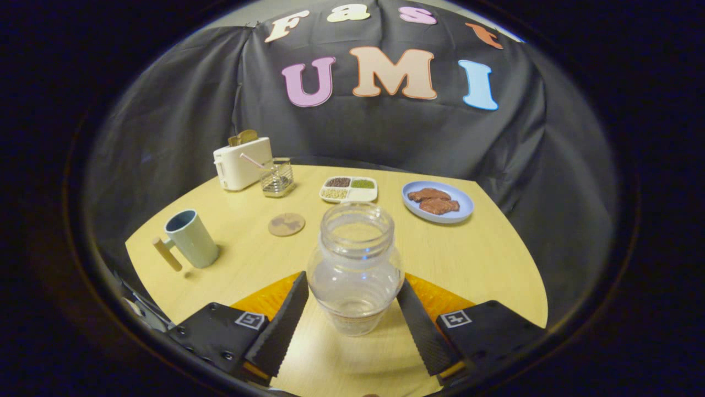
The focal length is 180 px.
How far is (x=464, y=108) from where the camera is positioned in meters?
0.525

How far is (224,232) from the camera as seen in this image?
1.166ft

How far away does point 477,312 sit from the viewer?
62 mm

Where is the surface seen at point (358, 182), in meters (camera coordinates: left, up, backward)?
(-0.005, 0.076, -0.526)

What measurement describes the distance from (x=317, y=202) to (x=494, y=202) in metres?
0.737

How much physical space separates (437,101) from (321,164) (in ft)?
2.110

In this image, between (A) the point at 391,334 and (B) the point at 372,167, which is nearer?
(A) the point at 391,334

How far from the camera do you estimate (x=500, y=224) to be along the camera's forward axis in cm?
36.7

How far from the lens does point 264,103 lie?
0.763m

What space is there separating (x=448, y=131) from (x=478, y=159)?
184mm

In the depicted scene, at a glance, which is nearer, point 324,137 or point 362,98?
point 362,98

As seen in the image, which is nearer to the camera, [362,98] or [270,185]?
[270,185]

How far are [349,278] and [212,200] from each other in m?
0.651

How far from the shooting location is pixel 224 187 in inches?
21.11

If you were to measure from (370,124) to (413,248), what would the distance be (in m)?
0.618

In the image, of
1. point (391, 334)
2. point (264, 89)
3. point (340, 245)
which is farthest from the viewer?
point (264, 89)

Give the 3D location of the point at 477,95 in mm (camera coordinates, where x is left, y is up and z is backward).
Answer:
(-488, 509, -468)

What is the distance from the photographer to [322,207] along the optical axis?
443mm

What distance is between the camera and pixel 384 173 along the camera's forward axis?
0.638m

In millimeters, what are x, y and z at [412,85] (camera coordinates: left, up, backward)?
(-221, 546, -541)

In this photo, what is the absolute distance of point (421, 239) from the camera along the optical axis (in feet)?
1.139

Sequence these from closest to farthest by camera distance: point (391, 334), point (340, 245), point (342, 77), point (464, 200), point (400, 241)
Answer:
point (340, 245)
point (391, 334)
point (400, 241)
point (464, 200)
point (342, 77)

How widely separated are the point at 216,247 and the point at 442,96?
2.970 ft
